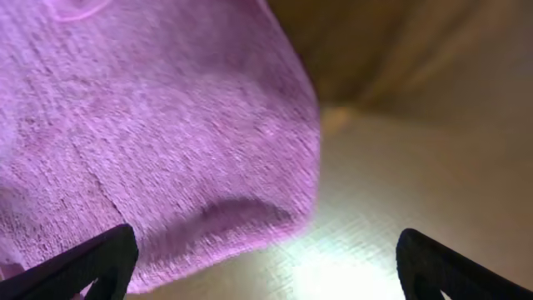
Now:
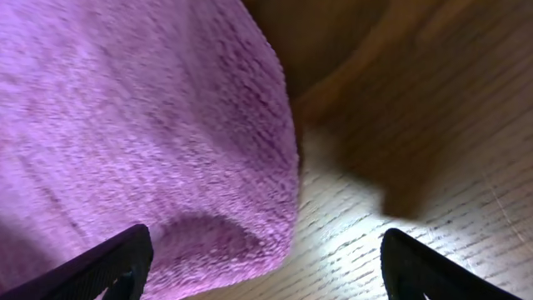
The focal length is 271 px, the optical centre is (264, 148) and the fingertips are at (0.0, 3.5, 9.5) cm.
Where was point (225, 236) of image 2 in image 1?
[261, 212]
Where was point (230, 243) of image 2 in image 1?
[267, 218]
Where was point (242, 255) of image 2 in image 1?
[278, 225]
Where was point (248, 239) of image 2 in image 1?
[281, 214]
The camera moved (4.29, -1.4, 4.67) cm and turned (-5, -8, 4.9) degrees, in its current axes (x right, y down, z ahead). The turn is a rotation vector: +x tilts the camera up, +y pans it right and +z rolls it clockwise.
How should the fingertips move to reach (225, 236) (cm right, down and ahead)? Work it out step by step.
Same point in image 1: (261, 212)
Lens distortion: small
Corrected for the turn = (261, 212) rotated by (5, 8, -4.9) degrees = (303, 186)
Parallax in x = 303 − 225 = 78 px
Pixels from centre = 303 − 264 = 39 px
Depth = (focal length × move right − pixels from centre × move ahead) / parallax = (271 × 4.29 − 39 × 4.67) / 78 = (1162.59 − 182.13) / 78 = 980.46 / 78 = 12.6 cm
Right of the camera = (x − centre x) × depth / focal length = (225 − 264) × 12.6 / 271 = -1.8 cm
Down from the camera = (y − centre y) × depth / focal length = (236 − 148) × 12.6 / 271 = 4.1 cm
Offset = (right, down, depth) − fingertips = (-1.8, 4.1, 12.6) − (0.0, 3.5, 9.5) = (-1.8, 0.6, 3.1) cm
Would the fingertips close on that exact spot? no
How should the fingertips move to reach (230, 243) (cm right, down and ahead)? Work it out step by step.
Same point in image 1: (267, 218)
Lens distortion: small
Corrected for the turn = (267, 218) rotated by (5, 8, -4.9) degrees = (310, 192)
Parallax in x = 310 − 230 = 80 px
Pixels from centre = 310 − 264 = 46 px
Depth = (focal length × move right − pixels from centre × move ahead) / parallax = (271 × 4.29 − 46 × 4.67) / 80 = (1162.59 − 214.82) / 80 = 947.77 / 80 = 11.8 cm
Right of the camera = (x − centre x) × depth / focal length = (230 − 264) × 11.8 / 271 = -1.5 cm
Down from the camera = (y − centre y) × depth / focal length = (243 − 148) × 11.8 / 271 = 4.1 cm
Offset = (right, down, depth) − fingertips = (-1.5, 4.1, 11.8) − (0.0, 3.5, 9.5) = (-1.5, 0.6, 2.3) cm
Would the fingertips close on that exact spot? no
